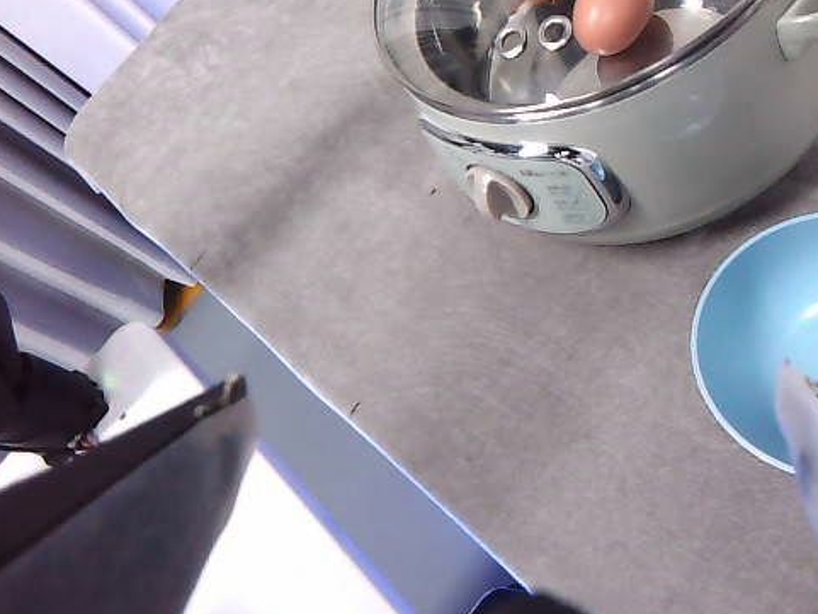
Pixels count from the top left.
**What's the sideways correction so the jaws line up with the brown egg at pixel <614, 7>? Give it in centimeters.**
Right by 5.1 cm.

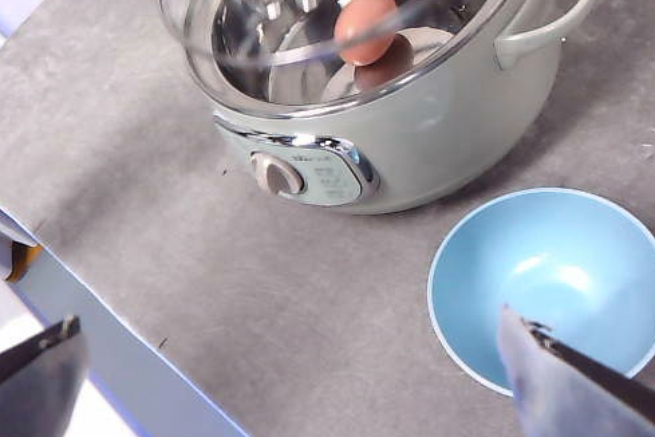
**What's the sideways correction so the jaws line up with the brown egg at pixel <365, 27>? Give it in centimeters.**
Right by 4.7 cm.

